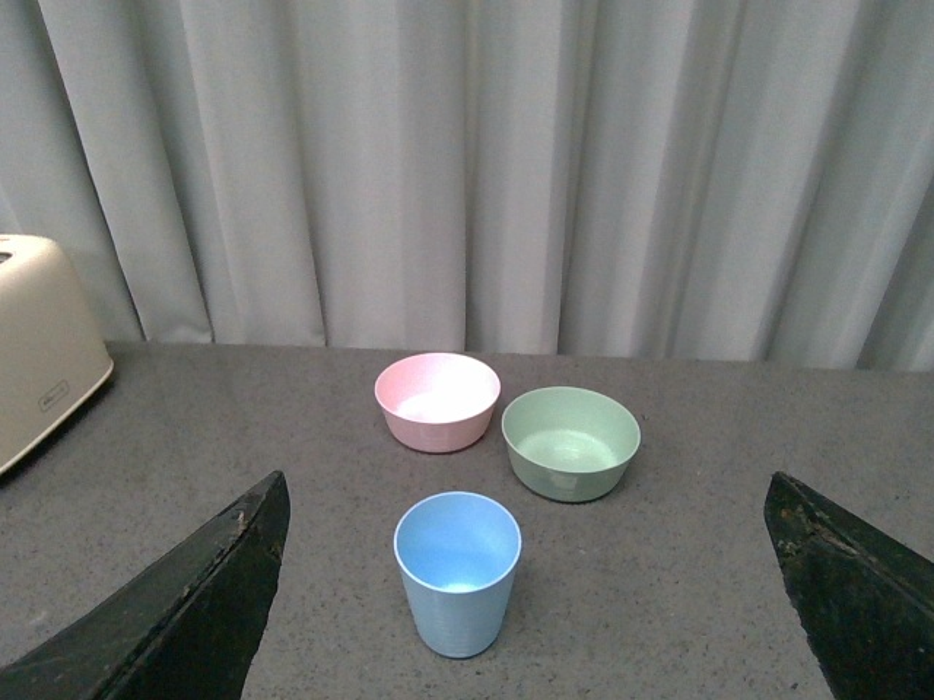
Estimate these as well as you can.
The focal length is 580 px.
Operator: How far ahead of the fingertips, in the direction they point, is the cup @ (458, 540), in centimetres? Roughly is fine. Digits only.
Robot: 20
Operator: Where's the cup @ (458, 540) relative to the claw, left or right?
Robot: left
